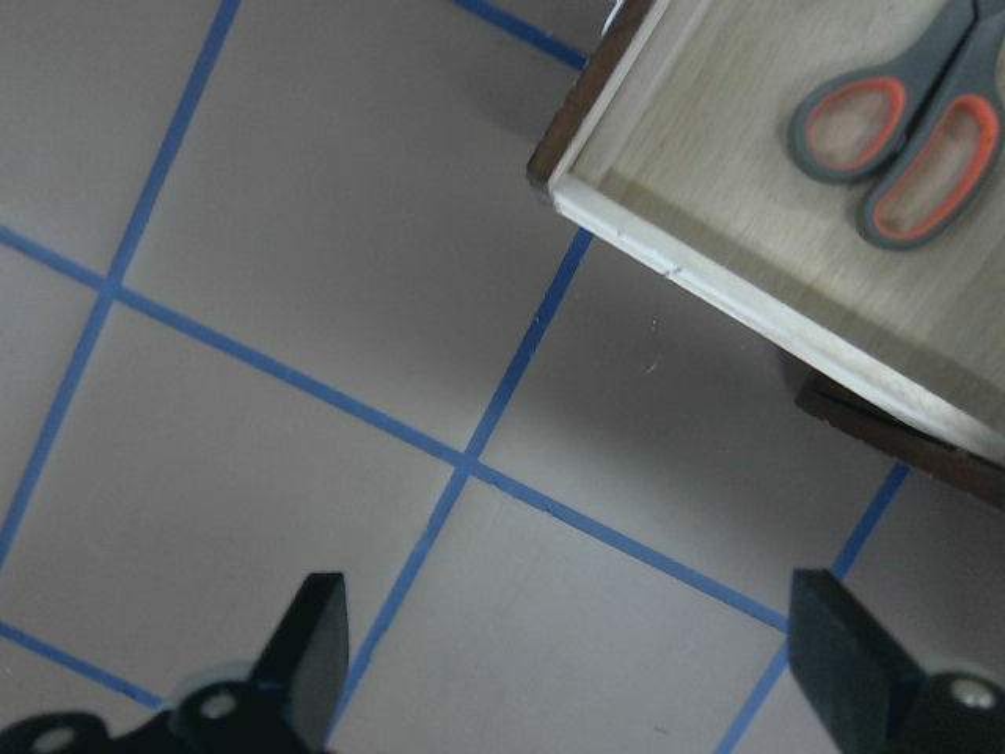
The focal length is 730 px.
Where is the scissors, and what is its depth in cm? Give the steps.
Position in the image: (919, 117)
Endpoints: (887, 62), (975, 194)
Size in the image = √((975 - 887)² + (194 - 62)²) = 159 px
Actual size ≈ 6.4 cm
Depth = focal length × actual size / size in the image = 730 × 6.4 / 159 = 29.4 cm
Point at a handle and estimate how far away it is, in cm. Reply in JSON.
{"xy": [850, 126], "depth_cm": 29.5}
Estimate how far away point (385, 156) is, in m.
0.425
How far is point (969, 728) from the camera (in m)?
0.094
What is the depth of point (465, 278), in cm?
43.3
